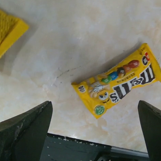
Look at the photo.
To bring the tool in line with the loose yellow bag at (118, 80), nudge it right.
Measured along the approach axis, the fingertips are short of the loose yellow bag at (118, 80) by 4.4 cm.
